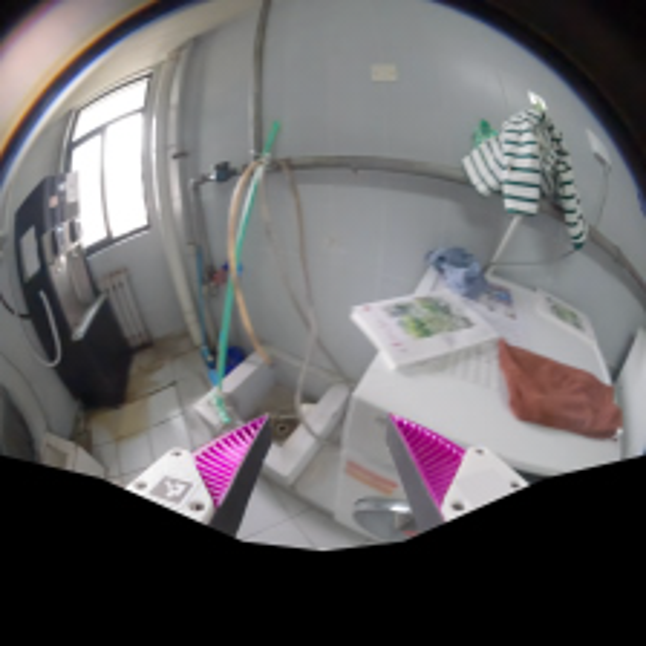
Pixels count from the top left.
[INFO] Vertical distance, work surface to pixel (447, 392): 0 cm
